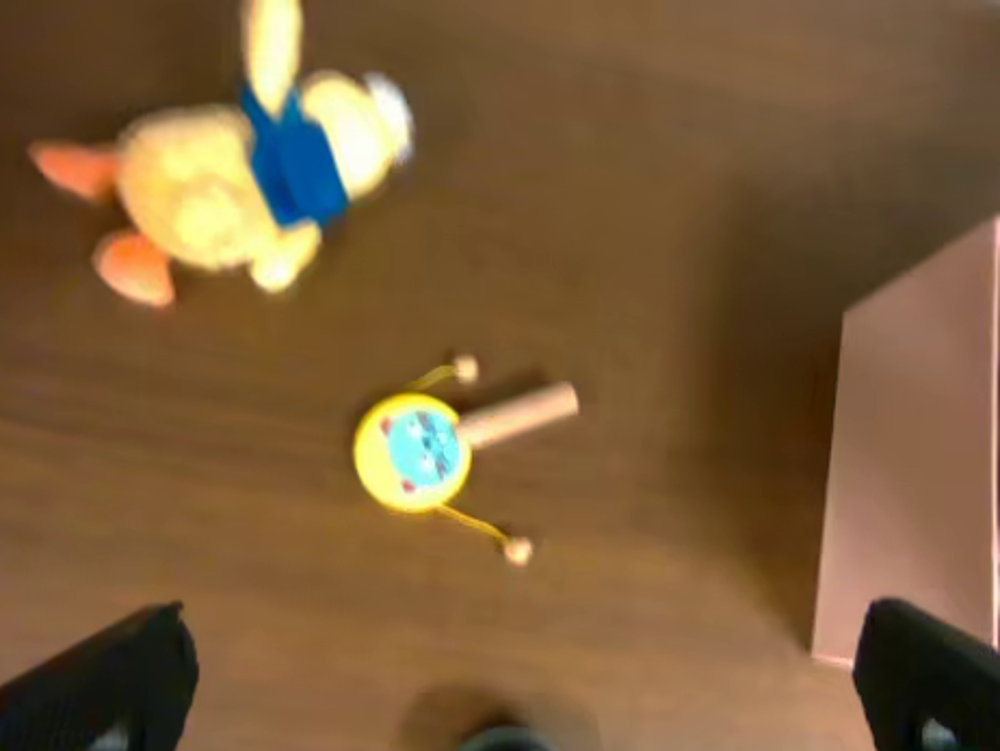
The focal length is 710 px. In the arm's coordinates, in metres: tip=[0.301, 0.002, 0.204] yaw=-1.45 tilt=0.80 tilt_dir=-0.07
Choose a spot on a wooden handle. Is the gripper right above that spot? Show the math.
Wooden handle: at (535, 410)
Spot straight below the gripper: (426, 630)
Gap right in the picture ≈ 0.044 m
Gap up in the picture ≈ 0.096 m
Picture right, in the arm's axes = (cos(yaw), sin(yaw)) = (cos(-1.45), sin(-1.45)) = (0.121, -0.993)
Picture up, in the arm's axes = (-sin(yaw), cos(yaw)) = (0.993, 0.121)
Move = gap right × picture right + gap up × picture up = 0.044 × (0.121, -0.993) + 0.096 × (0.993, 0.121) = (0.101, -0.032) m
Target = tip + move = (0.301, 0.002) + (0.101, -0.032) = (0.402, -0.030) m
Length of the move = √(0.101² + (-0.032)²) = 0.106 m
Lined up (within 0.02 m)? 0.106 ≥ 0.02, so no
